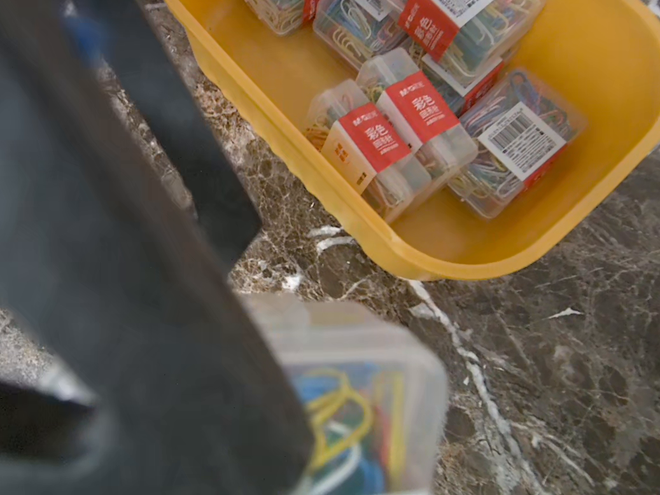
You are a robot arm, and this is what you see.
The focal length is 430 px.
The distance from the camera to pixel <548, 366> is 26.0 cm.
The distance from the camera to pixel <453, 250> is 26.2 cm.
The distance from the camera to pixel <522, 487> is 24.2 cm.
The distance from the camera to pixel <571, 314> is 26.9 cm.
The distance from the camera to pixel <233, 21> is 28.2 cm.
